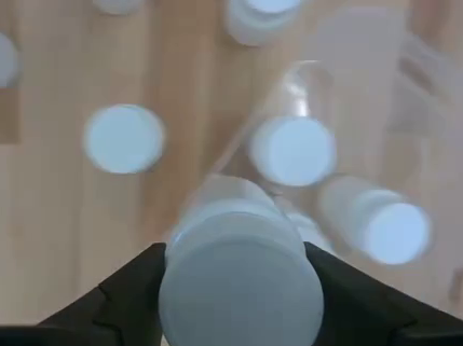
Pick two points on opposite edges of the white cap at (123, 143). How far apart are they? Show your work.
Actual span: about 3.5 cm
Edges: (123, 105), (123, 173)
Span in pixels = 173 - 105 = 68 px
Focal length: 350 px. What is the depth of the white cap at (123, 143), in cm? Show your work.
Depth = focal length * actual span / span in pixels = 350 * 3.5 / 68 = 18.0 cm
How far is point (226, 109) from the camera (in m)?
0.25
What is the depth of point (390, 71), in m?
0.24
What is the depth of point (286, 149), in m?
0.18
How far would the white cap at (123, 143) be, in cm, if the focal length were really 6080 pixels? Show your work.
Depth = focal length * actual span / span in pixels = 6080 * 3.5 / 68 = 312.9 cm
